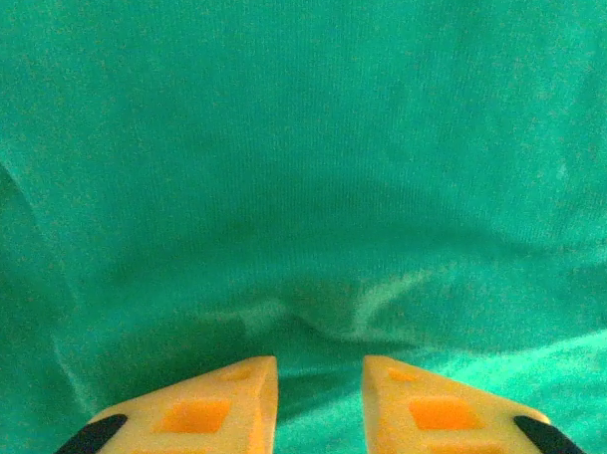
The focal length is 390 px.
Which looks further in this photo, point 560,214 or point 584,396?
point 584,396

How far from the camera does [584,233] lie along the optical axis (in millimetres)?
97

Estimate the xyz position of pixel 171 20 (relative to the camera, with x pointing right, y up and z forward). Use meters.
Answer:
(-0.024, 0.038, 0.072)

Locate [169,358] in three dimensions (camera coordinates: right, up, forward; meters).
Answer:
(-0.030, -0.030, 0.089)

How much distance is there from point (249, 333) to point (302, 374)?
0.062 feet

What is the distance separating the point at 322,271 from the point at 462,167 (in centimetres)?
4.0

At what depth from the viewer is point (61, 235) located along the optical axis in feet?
0.269

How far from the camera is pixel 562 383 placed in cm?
11.9

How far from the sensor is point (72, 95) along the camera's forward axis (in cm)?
7.3

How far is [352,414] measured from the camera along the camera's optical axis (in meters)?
0.106

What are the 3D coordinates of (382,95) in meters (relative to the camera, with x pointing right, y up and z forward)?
(0.017, 0.028, 0.083)

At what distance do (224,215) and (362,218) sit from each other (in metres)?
0.031

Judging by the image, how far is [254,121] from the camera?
3.17 inches

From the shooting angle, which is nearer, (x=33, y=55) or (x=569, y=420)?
(x=33, y=55)

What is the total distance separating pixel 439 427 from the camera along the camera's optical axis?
0.071m

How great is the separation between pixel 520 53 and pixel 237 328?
8.7cm

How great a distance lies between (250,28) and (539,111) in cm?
6.6

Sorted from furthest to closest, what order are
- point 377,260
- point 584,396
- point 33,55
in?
point 584,396, point 377,260, point 33,55

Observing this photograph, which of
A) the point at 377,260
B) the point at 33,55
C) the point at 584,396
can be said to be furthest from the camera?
the point at 584,396

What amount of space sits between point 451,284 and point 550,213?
30 millimetres

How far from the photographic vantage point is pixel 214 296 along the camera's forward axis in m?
0.089

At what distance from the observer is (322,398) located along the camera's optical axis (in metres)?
0.100

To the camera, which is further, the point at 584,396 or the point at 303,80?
the point at 584,396
